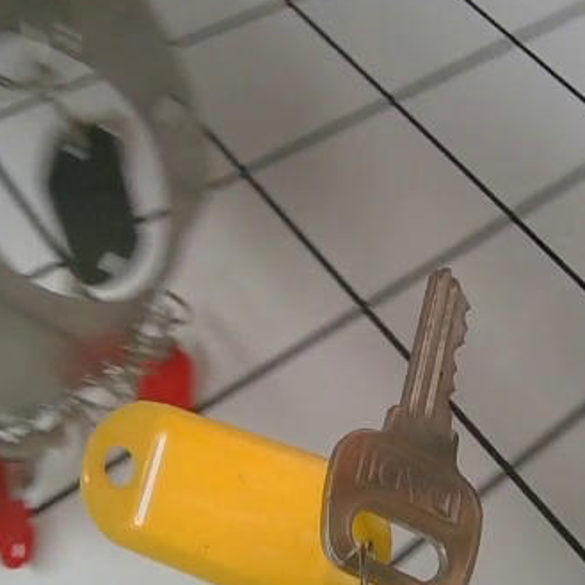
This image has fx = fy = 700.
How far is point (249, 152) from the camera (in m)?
0.367
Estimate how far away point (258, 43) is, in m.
0.406
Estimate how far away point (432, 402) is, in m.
0.103
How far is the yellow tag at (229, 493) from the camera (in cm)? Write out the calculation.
Actual size ~ 2.2 cm
Edges: (201, 578), (250, 433)
Apparent size = sqrt((250 - 201)**2 + (578 - 433)**2) = 153 px
Distance from the camera = focal length * actual size / apparent size = 700 * 2.2 / 153 = 10.1 cm
